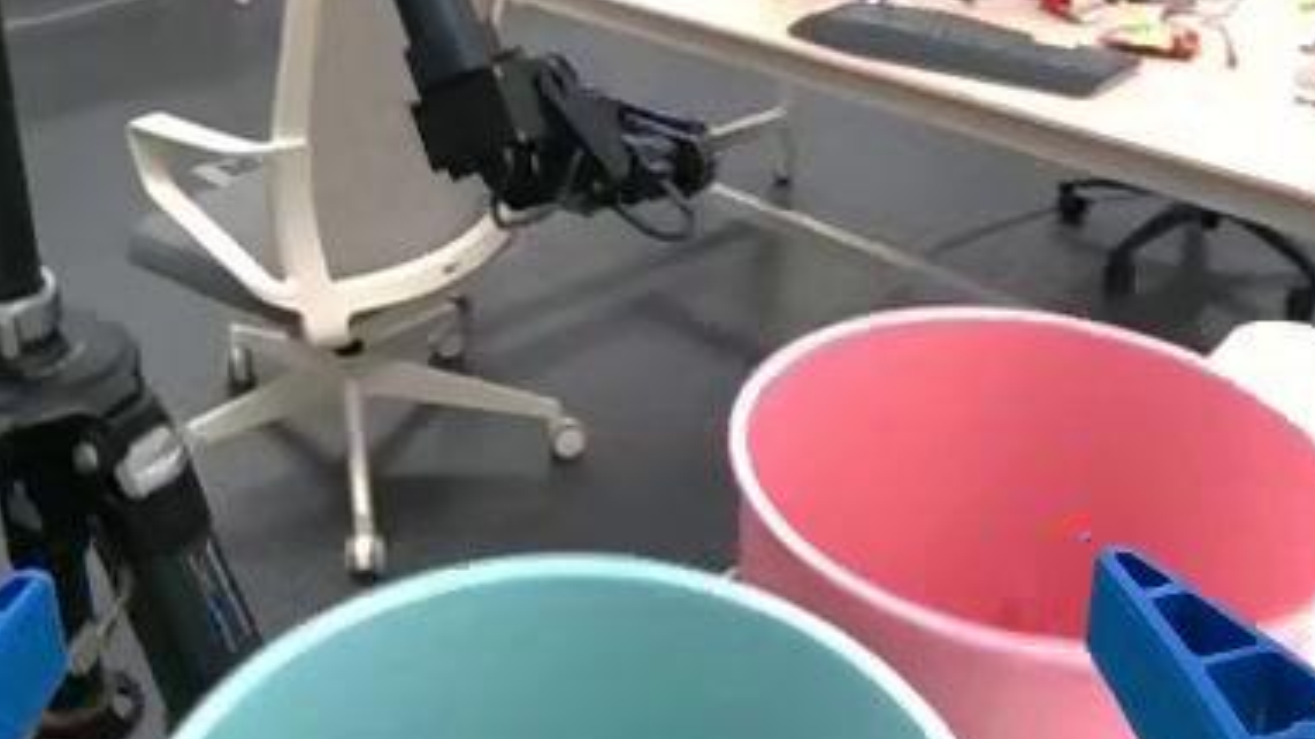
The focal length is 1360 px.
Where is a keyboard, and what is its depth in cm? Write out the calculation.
Location: (919, 39)
Edges: (808, 17), (1120, 75)
Size in the image = sqrt((1120 - 808)^2 + (75 - 17)^2) = 317 px
True size: about 42.4 cm
Distance from the camera = focal length * true size / size in the image = 1360 * 42.4 / 317 = 181.9 cm
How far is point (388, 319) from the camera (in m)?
2.064
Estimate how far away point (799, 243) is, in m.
3.001
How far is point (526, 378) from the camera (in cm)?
248.6
